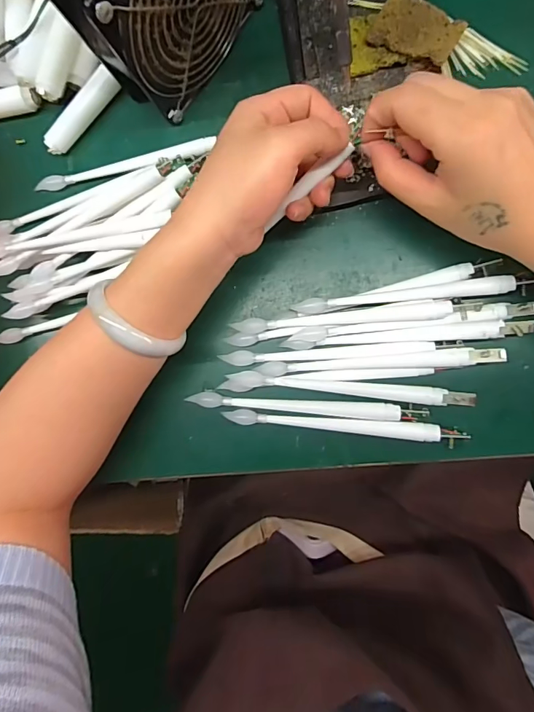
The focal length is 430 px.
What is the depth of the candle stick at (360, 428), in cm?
29.2
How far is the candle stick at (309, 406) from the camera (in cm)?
29.7
